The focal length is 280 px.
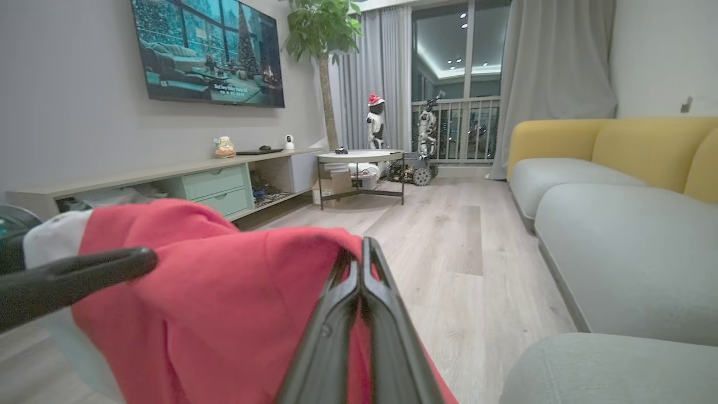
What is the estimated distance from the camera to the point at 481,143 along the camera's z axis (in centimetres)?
366.3

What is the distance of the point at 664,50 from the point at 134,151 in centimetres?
364.8

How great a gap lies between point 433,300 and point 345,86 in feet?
10.794

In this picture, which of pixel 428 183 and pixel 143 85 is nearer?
pixel 143 85

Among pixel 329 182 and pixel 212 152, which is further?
pixel 329 182

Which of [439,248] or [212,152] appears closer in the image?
[439,248]

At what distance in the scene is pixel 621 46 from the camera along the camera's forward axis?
2.515 meters

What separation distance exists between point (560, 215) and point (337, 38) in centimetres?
254.4

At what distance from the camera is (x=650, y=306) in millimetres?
548

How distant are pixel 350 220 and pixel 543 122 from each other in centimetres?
195.3

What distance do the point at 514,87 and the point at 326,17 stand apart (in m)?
2.162

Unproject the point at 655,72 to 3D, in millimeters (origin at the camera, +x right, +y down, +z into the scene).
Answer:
(2281, -999, 2039)

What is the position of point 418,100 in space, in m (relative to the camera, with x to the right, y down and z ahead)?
(0.840, -1.419, 3.864)

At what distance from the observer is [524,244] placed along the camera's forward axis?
5.138ft

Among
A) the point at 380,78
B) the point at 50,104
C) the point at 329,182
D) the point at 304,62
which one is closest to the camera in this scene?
the point at 50,104

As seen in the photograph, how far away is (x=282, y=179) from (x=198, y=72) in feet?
3.112

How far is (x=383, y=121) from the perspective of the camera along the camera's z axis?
3.616 meters

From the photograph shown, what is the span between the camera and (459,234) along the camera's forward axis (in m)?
1.758

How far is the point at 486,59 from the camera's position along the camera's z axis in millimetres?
3454

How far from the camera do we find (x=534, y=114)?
3045mm

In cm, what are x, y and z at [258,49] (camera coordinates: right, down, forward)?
(-83.2, -128.3, 231.2)

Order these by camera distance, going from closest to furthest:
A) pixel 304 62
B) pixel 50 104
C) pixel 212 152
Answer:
pixel 50 104 < pixel 212 152 < pixel 304 62

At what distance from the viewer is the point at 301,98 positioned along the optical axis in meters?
2.943
